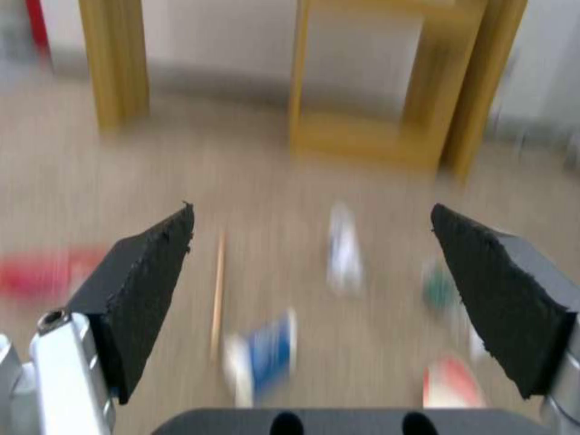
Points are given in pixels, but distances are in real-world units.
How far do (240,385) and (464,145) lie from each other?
100.0 centimetres

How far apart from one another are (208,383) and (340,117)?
892mm

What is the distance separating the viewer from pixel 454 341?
561 mm

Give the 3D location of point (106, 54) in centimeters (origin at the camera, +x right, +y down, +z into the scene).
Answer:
(-59.5, -39.4, 94.1)

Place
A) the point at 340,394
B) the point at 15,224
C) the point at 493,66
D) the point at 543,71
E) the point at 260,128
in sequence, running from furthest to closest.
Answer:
the point at 543,71 → the point at 260,128 → the point at 493,66 → the point at 15,224 → the point at 340,394

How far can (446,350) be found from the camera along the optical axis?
1.788 ft

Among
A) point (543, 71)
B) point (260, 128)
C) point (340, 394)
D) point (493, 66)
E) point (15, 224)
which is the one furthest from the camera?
point (543, 71)

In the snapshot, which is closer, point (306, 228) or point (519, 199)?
point (306, 228)

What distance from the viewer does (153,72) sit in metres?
1.486

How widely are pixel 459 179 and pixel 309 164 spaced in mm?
558

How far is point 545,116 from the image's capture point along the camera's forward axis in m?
1.637

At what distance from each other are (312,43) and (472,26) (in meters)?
0.731

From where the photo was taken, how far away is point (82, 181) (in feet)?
2.631

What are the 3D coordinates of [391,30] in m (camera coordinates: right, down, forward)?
(0.493, -0.685, 1.433)

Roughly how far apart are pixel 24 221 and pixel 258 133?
2.443 ft

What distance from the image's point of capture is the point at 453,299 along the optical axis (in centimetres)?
59.7

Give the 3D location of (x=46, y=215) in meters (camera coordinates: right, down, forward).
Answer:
(-0.574, -0.002, 0.685)

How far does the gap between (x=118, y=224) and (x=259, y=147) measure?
53.0cm

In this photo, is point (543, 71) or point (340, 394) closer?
point (340, 394)

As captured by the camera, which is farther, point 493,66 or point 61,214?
point 493,66

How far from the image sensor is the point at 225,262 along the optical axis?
644mm

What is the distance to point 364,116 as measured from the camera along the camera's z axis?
3.878ft

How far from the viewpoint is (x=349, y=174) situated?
1012 mm
